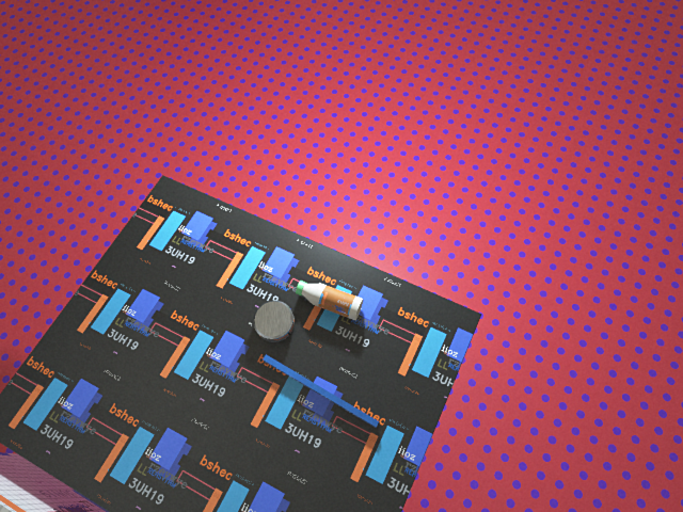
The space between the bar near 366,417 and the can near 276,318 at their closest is 0.031 m.
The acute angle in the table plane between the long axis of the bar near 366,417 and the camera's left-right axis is 30°.
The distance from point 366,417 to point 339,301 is 0.239 m.
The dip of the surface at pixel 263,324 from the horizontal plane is 1°.
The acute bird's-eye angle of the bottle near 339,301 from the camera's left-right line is 22°.
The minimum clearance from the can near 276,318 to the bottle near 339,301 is 0.033 m.
